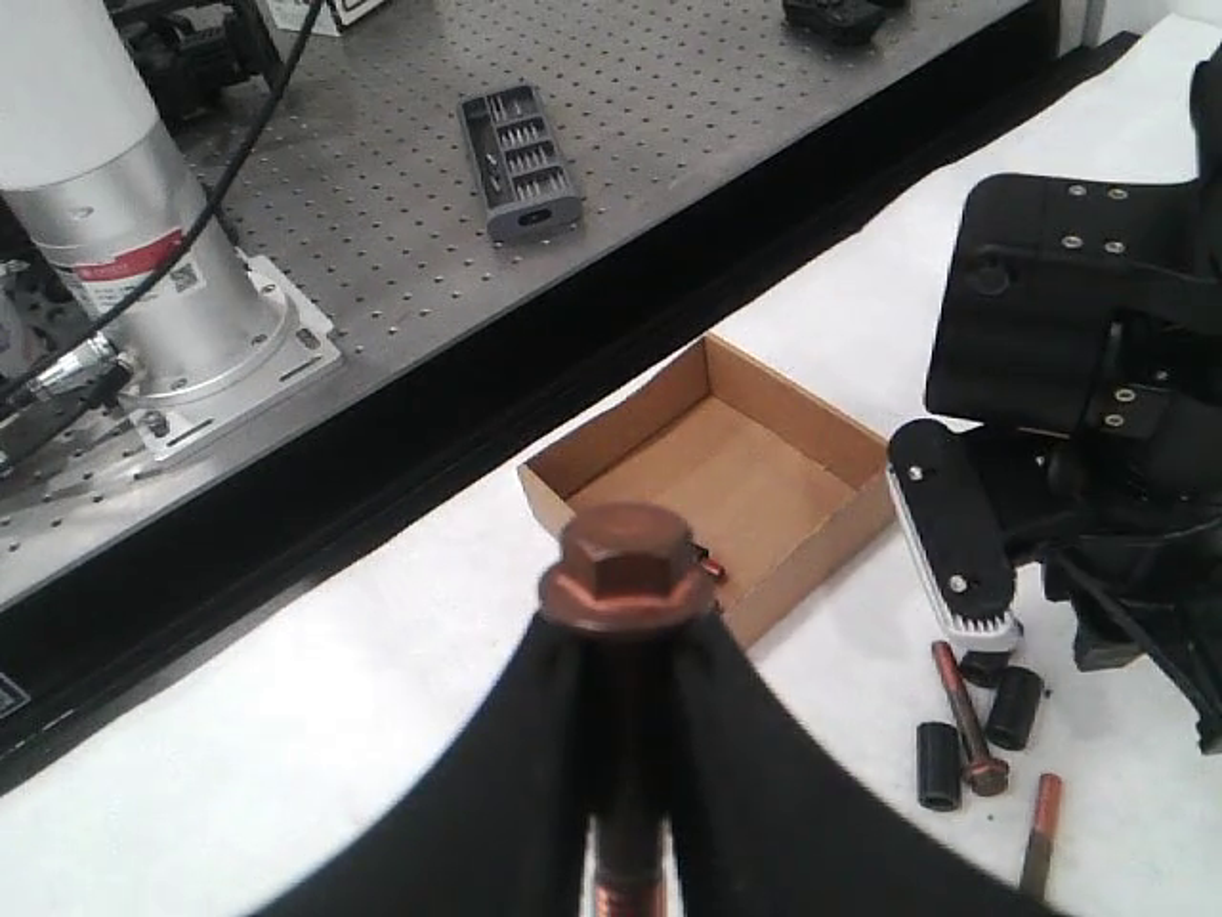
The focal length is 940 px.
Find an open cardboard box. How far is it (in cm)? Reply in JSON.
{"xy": [810, 547], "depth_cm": 46.2}
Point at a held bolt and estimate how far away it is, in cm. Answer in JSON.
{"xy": [613, 568], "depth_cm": 10.0}
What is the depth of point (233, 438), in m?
0.566
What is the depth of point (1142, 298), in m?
0.243
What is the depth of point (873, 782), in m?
0.422
